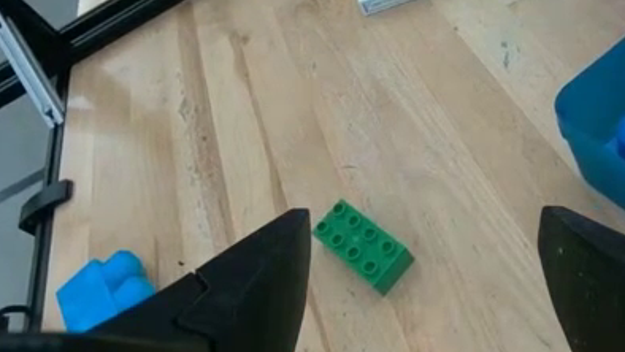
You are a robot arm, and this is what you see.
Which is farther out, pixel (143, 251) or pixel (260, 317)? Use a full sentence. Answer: Of pixel (143, 251) and pixel (260, 317), the more distant from the viewpoint is pixel (143, 251).
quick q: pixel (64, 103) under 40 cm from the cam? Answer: no
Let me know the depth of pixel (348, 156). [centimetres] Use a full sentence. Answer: Pixel (348, 156) has a depth from the camera of 39.9 cm.
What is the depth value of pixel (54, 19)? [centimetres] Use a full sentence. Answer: The camera depth at pixel (54, 19) is 289.6 cm.
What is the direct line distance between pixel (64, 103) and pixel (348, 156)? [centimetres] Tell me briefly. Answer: Straight-line distance, pixel (64, 103) to pixel (348, 156): 41.5 cm.
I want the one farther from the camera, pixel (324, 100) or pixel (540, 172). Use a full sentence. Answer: Between pixel (324, 100) and pixel (540, 172), the one lying at greater depth is pixel (324, 100).
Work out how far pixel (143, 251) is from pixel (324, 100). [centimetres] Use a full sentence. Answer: Pixel (143, 251) and pixel (324, 100) sit about 19.6 cm from each other.
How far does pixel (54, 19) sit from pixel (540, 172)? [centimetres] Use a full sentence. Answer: The vector from pixel (540, 172) to pixel (54, 19) has a length of 312.3 cm.
